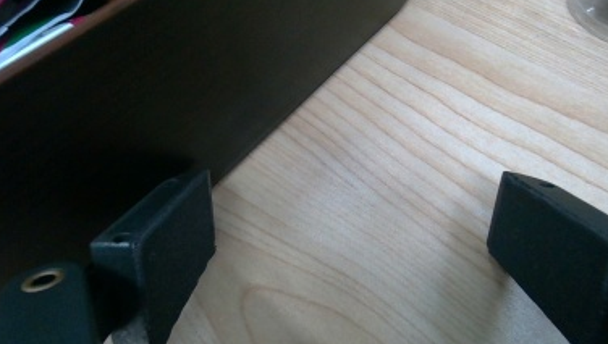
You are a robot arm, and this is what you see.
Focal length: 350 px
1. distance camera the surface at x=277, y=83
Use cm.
10.3 cm
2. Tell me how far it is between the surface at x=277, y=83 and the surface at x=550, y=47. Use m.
0.112 m
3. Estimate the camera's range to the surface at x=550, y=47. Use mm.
135 mm
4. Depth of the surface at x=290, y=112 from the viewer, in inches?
4.7 in
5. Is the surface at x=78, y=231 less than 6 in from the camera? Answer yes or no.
Yes
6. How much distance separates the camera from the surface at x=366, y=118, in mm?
122 mm
